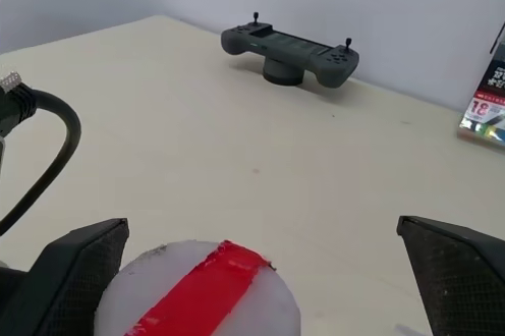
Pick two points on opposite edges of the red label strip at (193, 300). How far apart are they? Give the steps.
Real size ≈ 1.1 cm
Edges: (176, 284), (218, 324)
Size in the image = sqrt((218 - 176)^2 + (324 - 284)^2) = 58 px
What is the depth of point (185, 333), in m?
0.07
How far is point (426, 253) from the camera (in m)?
0.09
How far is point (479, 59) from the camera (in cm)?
54.2
